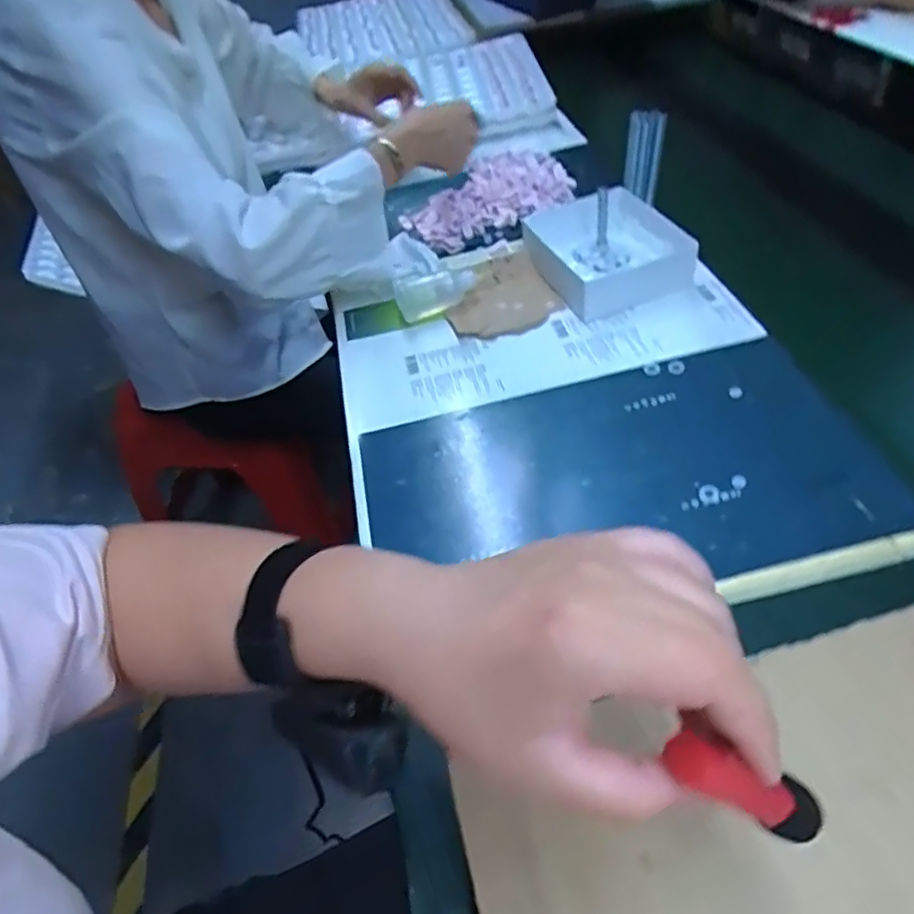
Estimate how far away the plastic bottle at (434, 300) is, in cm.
67.8
